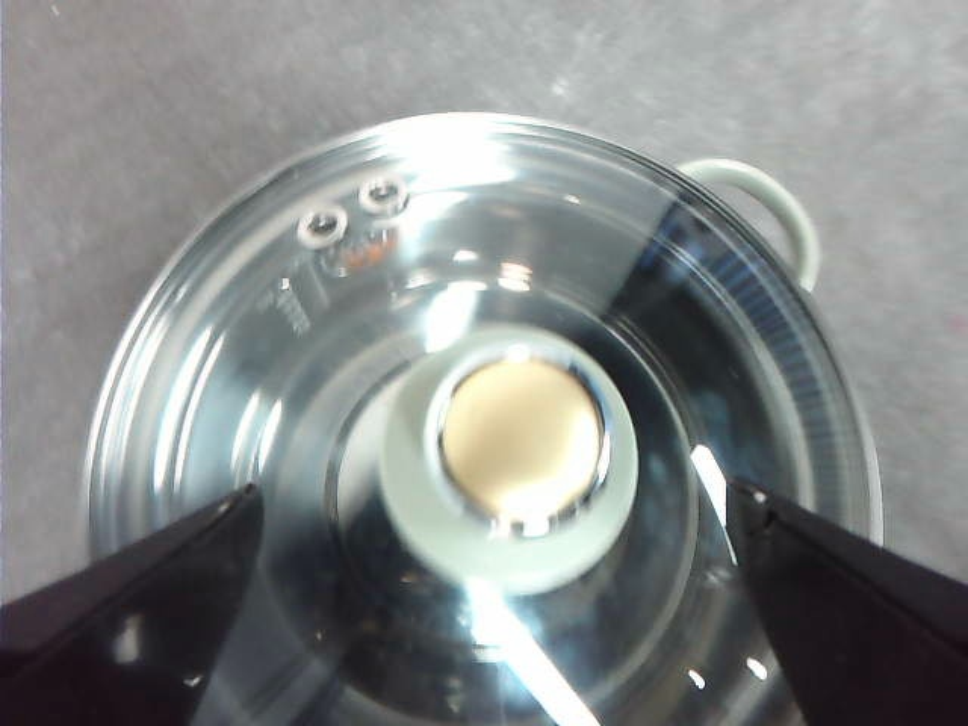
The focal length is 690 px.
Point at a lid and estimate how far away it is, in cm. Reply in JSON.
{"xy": [505, 483], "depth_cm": 16.3}
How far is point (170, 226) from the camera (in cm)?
38.1
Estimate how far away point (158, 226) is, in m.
0.380
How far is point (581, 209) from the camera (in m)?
0.255
